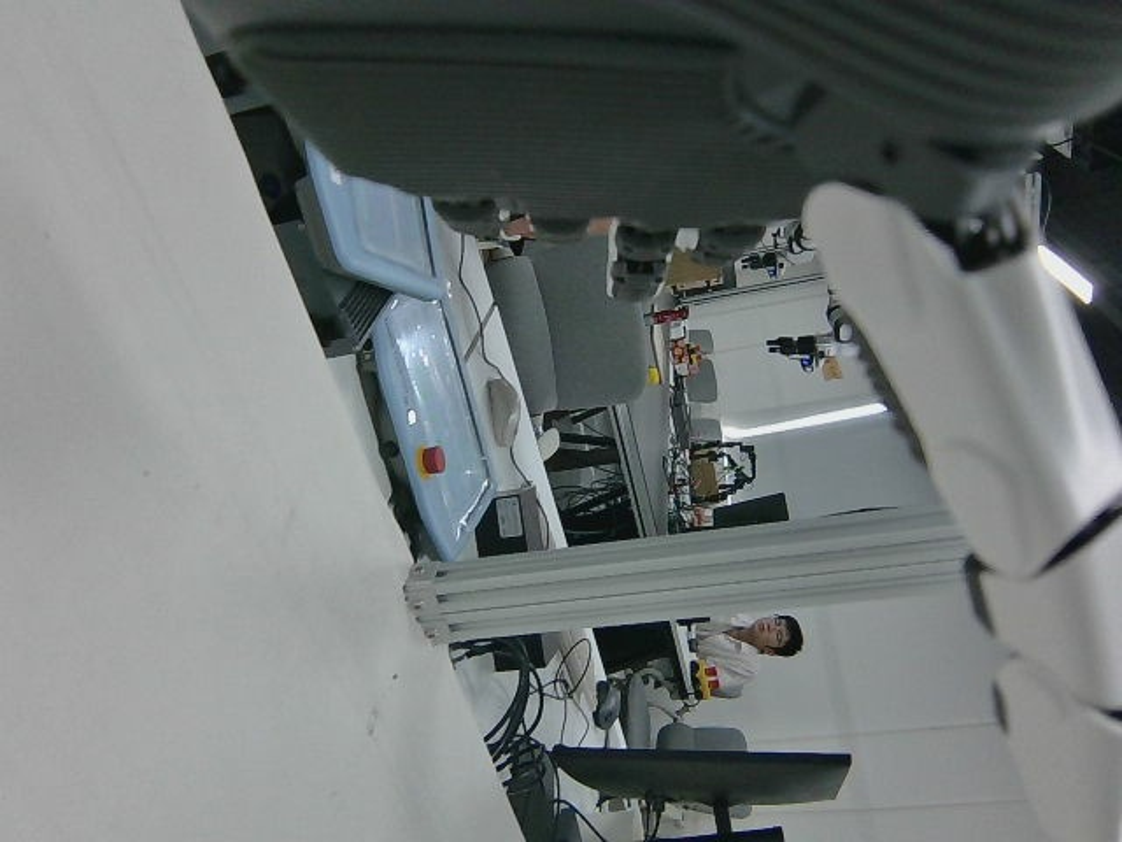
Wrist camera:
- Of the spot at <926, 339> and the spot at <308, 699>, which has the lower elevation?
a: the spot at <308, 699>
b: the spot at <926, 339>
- a
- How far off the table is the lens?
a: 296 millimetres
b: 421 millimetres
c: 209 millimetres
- a
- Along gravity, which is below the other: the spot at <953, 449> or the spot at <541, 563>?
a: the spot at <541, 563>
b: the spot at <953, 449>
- a
